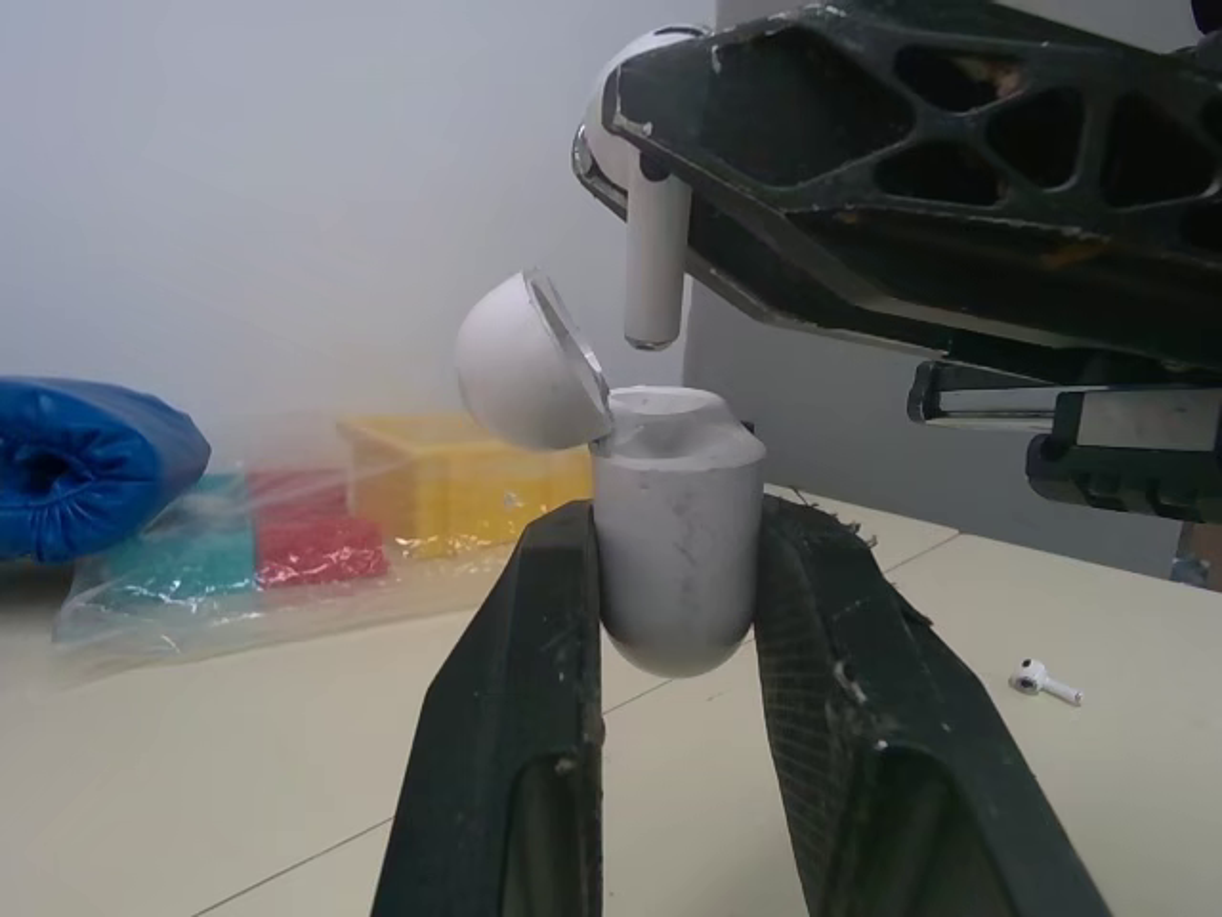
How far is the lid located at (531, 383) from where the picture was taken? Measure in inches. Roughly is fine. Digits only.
3

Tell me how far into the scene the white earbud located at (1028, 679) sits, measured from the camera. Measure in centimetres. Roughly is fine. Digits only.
36

